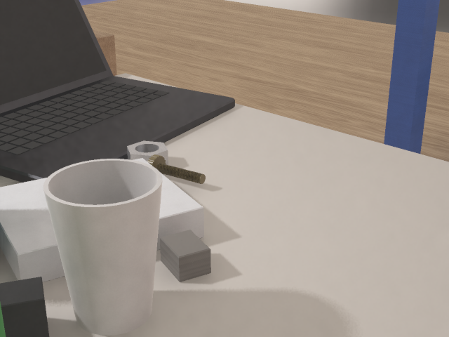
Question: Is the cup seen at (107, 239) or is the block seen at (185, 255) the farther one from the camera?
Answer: The block is the farther one.

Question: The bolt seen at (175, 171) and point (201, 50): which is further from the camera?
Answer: That's point (201, 50).

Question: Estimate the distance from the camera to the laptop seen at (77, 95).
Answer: It's 877 millimetres away.

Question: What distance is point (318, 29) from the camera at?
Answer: The depth is 4926 millimetres.

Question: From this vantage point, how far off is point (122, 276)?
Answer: Around 407 millimetres.

